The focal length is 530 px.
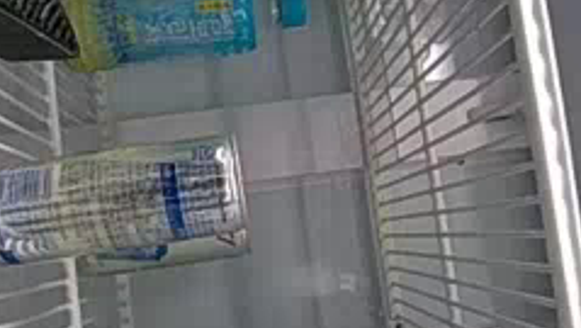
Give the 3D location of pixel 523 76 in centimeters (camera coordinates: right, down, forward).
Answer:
(10.9, -4.1, 25.6)

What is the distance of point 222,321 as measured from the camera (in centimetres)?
55.2

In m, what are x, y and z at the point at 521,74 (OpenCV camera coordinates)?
(0.108, -0.042, 0.256)

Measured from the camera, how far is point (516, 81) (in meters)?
0.600

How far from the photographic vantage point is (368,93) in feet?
1.852

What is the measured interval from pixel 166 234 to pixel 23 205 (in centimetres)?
7.0

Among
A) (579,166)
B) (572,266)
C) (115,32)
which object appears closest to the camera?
(572,266)

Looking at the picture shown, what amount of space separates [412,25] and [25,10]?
0.325m

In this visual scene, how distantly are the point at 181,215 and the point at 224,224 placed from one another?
23mm

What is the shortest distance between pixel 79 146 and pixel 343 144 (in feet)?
0.906

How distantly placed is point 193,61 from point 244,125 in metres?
0.094

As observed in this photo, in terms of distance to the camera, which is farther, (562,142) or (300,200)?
(300,200)

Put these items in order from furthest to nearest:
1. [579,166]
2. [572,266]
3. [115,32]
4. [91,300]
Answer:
1. [579,166]
2. [91,300]
3. [115,32]
4. [572,266]

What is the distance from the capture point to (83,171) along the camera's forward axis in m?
0.255

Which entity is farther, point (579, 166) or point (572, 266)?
point (579, 166)

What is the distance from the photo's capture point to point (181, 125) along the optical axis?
0.570m

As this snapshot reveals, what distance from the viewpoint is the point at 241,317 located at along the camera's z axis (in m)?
0.555

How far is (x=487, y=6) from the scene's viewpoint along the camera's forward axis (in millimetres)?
624

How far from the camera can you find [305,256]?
0.570 metres

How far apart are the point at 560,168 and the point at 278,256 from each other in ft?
1.194

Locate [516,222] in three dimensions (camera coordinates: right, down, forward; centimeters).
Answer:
(25.0, 6.6, 59.1)

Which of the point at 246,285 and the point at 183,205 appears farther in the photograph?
the point at 246,285

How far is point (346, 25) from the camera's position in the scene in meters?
0.605
